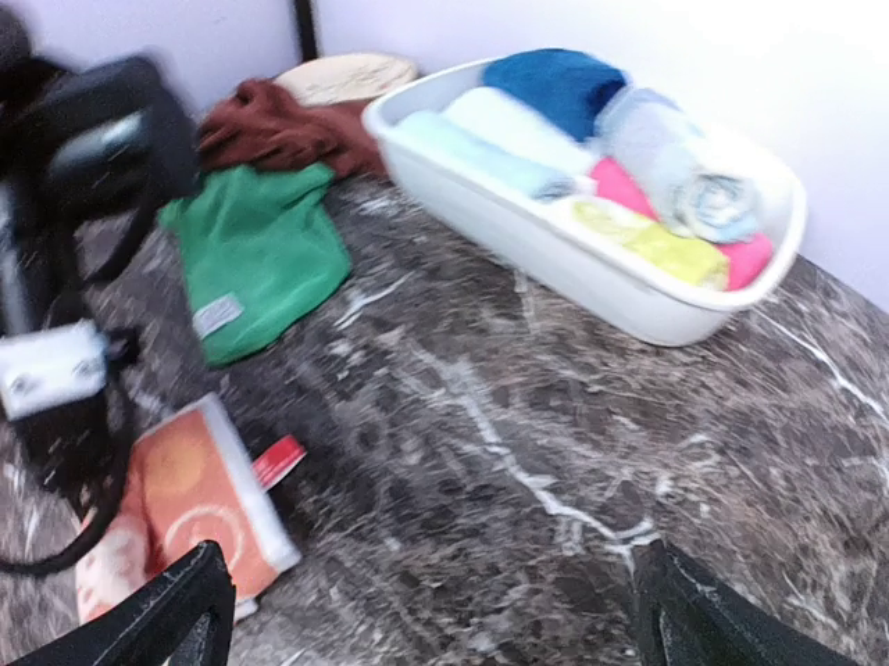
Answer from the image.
- the fingertips are the origin. camera axes are x right, y up, z forward. where is the small white label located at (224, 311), in centimetres?
= -15.3, 6.8, 23.6
- Give the position of the red tag in the camera frame (x right, y up, z forward), in centimetres.
= -8.8, -7.3, 24.7
